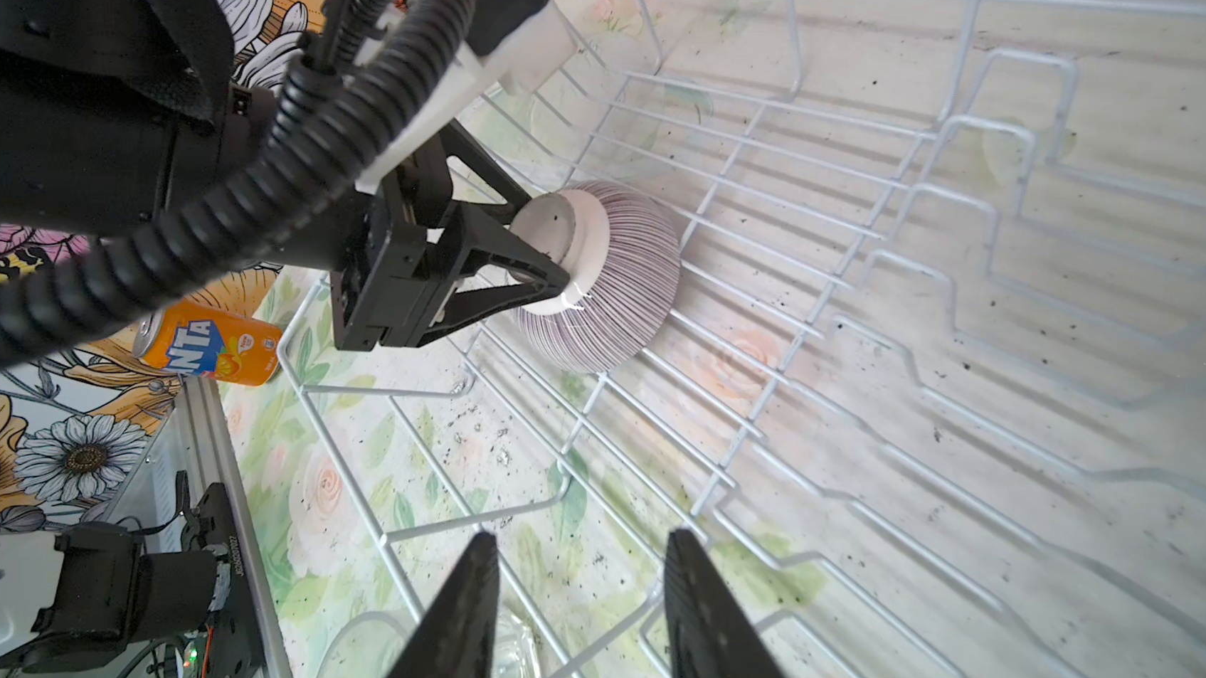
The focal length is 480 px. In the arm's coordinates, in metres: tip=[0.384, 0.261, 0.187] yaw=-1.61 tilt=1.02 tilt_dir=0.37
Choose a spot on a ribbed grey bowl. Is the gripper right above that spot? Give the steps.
Ribbed grey bowl: pixel (600, 334)
Spot straight below the gripper: (772, 532)
Gap right in the picture ≈ -0.061 m
Gap up in the picture ≈ 0.090 m
Picture right, in the arm's axes = (cos(yaw), sin(yaw)) = (cos(-1.61), sin(-1.61)) = (-0.039, -0.999)
Picture up, in the arm's axes = (-sin(yaw), cos(yaw)) = (0.999, -0.039)
Move = gap right × picture right + gap up × picture up = -0.061 × (-0.039, -0.999) + 0.090 × (0.999, -0.039) = (0.092, 0.057) m
Target = tip + move = (0.384, 0.261) + (0.092, 0.057) = (0.476, 0.318) m
Distance to move = √(0.092² + 0.057²) = 0.108 m
Lined up (within 0.02 m)? 0.108 ≥ 0.02, so no
